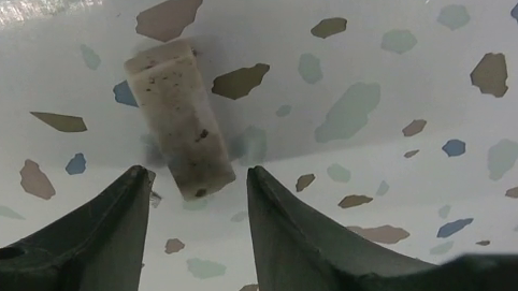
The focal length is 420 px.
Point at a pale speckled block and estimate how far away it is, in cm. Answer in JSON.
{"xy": [164, 81], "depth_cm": 12.2}
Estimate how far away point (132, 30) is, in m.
0.12
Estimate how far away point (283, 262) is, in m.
0.09
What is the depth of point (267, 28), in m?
0.12
